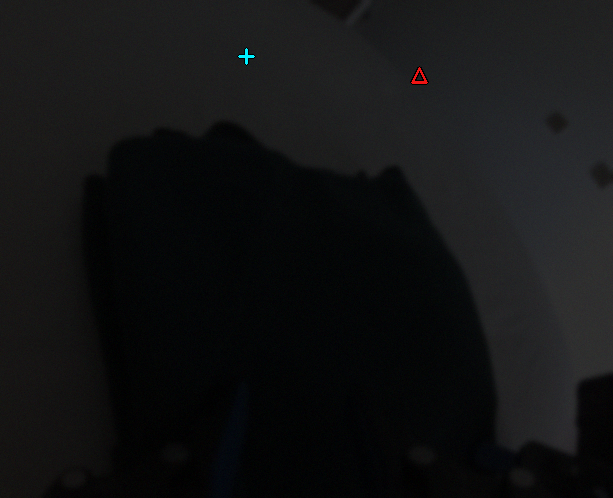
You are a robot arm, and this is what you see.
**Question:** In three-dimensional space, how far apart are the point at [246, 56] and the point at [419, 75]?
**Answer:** about 2029 millimeters

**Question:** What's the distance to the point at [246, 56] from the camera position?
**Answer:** about 405 millimeters

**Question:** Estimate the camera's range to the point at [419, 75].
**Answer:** about 2022 millimeters

